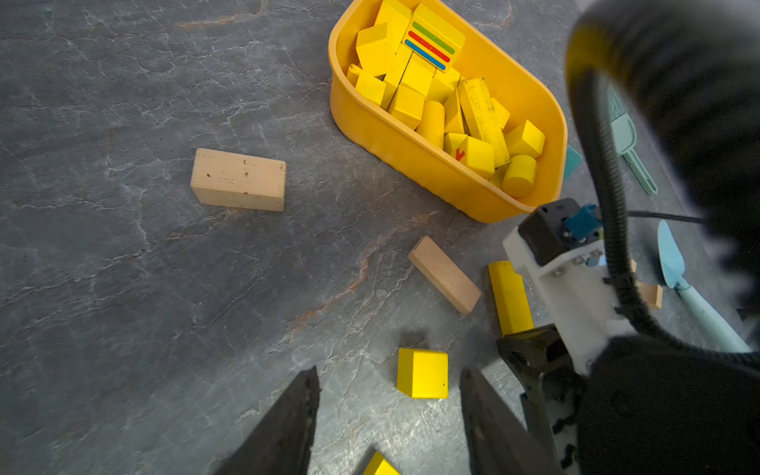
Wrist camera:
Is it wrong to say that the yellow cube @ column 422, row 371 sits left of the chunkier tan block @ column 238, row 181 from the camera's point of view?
yes
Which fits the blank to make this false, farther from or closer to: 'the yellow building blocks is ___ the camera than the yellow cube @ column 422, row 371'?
closer to
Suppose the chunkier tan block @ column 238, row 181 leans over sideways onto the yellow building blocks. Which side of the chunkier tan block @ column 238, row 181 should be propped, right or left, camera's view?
right
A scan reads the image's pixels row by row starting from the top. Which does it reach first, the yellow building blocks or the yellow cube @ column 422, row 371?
the yellow building blocks
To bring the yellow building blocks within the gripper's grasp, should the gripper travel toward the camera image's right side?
yes
